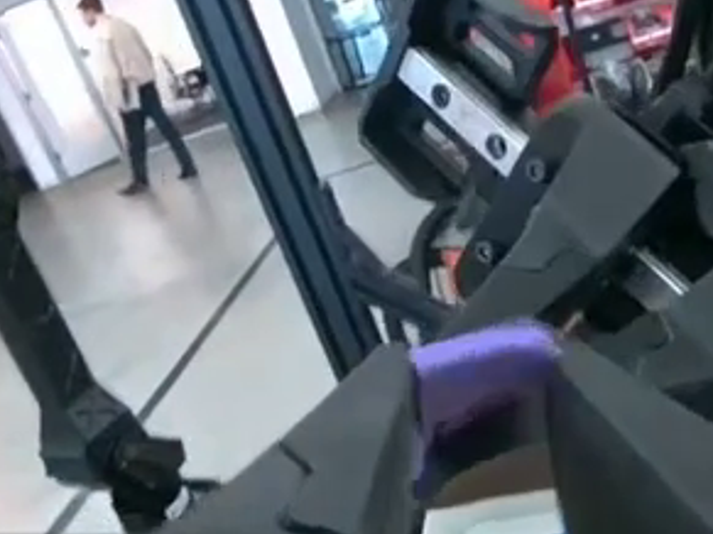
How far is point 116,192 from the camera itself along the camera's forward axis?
5260mm

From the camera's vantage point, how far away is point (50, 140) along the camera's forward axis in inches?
201.71

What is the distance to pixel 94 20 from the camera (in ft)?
15.869

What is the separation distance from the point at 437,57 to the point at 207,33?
331 mm

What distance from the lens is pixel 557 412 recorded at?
0.098 meters

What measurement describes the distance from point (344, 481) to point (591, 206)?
0.324 ft

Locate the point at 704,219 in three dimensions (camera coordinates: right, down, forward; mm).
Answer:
(69, -9, 153)

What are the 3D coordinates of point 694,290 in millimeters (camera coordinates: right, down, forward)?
(62, 4, 141)

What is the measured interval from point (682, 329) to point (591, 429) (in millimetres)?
65

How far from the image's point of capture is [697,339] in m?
0.138

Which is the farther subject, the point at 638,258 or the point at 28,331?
the point at 28,331

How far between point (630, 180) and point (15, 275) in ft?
1.859

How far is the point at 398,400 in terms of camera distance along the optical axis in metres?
0.086

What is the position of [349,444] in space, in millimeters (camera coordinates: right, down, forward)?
(-1, 17, 75)

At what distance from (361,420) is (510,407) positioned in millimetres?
33

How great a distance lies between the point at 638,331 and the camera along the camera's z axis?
145mm

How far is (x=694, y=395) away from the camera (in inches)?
5.39

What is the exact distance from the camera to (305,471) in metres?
0.070
